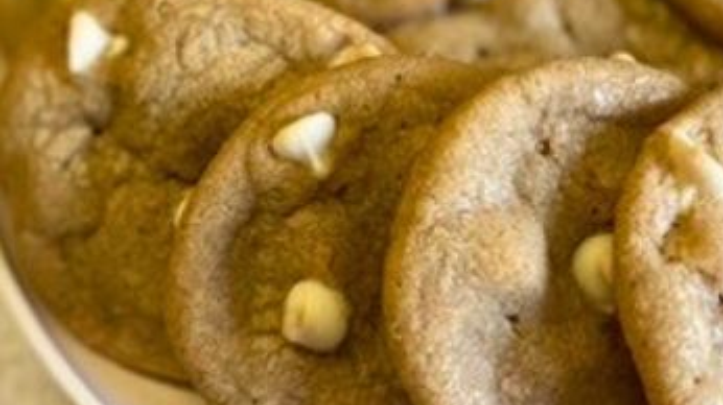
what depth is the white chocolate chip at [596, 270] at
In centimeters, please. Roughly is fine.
32 cm
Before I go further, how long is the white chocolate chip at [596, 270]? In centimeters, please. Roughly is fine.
1 cm
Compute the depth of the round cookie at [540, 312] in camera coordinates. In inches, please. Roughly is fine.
13 in
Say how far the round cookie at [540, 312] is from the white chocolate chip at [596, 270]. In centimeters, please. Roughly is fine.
1 cm
